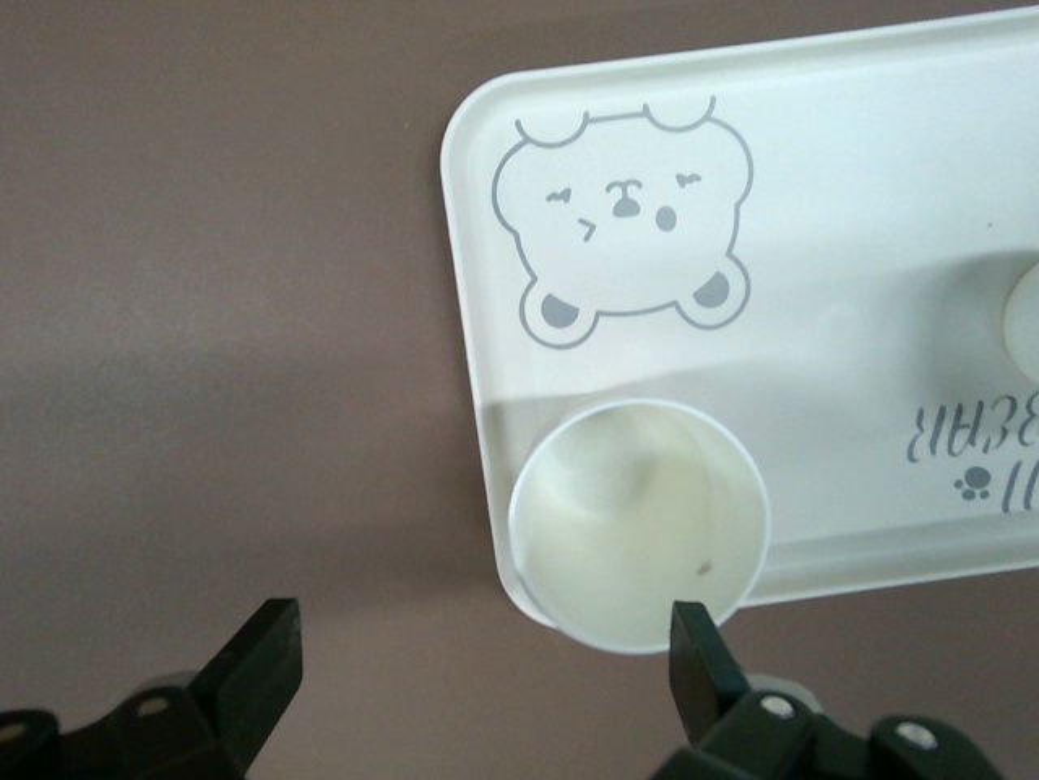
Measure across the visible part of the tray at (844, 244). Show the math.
True size ≈ 22.4 cm
Edges: (734, 47), (804, 597)
Size in the image = √((804 − 734)² + (597 − 47)²) = 554 px
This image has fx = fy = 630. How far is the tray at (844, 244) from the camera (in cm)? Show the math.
Depth = focal length × true size / size in the image = 630 × 22.4 / 554 = 25.5 cm
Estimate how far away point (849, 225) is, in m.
0.25
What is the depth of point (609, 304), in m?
0.25
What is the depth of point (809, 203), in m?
0.25
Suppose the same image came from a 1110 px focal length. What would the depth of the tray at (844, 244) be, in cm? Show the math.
Depth = focal length × true size / size in the image = 1110 × 22.4 / 554 = 44.9 cm
